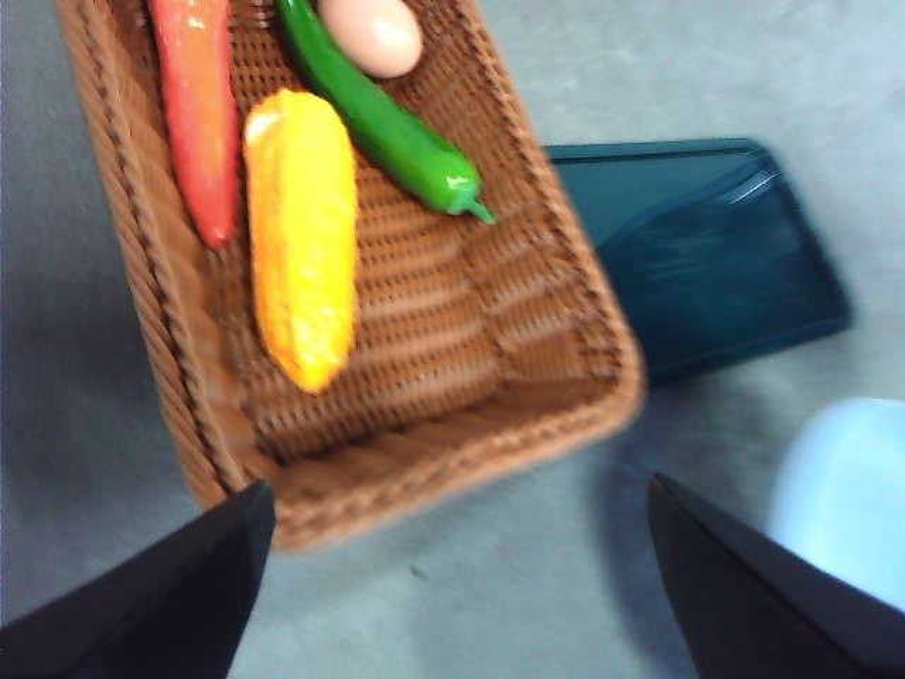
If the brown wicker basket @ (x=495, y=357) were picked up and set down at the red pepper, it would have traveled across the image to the left.
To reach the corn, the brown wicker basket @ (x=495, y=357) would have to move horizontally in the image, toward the left.
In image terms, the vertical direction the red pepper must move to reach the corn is down.
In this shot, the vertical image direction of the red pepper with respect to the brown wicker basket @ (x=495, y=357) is up.
